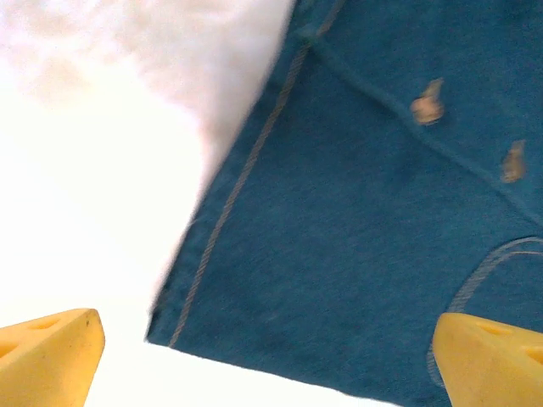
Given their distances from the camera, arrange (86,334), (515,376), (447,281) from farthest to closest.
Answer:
(447,281)
(86,334)
(515,376)

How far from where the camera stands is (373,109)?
21.5 cm

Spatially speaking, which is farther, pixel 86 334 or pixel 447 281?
pixel 447 281

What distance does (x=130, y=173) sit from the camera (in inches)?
7.45

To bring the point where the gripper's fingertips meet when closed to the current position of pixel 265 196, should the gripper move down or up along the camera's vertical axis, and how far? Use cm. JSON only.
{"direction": "up", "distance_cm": 4.0}

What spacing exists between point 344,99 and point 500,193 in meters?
0.135

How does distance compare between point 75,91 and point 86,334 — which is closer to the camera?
point 86,334

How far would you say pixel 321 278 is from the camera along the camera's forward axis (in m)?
0.215

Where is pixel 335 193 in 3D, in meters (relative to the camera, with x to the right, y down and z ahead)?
(0.044, -0.008, 0.212)

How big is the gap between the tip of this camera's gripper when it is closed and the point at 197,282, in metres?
0.112

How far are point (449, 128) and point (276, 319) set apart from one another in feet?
0.570

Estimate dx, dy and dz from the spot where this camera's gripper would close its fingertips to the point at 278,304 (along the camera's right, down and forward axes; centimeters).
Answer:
(0.7, 2.7, 11.5)

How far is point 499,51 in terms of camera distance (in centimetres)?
22.9

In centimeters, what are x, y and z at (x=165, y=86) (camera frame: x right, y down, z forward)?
(-5.8, -6.9, 19.0)

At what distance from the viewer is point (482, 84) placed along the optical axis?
0.229 meters

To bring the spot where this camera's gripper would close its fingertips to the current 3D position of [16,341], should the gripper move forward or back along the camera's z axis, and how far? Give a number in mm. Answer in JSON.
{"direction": "back", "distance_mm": 22}

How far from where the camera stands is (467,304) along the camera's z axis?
0.798ft

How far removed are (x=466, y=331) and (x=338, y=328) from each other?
0.148 m

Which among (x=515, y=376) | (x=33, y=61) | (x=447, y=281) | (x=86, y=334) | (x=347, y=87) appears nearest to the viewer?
(x=515, y=376)

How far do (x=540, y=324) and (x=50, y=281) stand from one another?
0.340 m

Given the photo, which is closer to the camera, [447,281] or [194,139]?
[194,139]

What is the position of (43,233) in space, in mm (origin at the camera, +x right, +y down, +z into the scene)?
(-122, 15, 182)

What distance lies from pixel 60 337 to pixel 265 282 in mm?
138

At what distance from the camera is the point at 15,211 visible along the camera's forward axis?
17.8 cm

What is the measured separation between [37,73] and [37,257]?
9.9 centimetres

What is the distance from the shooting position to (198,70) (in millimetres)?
193

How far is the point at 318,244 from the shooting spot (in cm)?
21.3
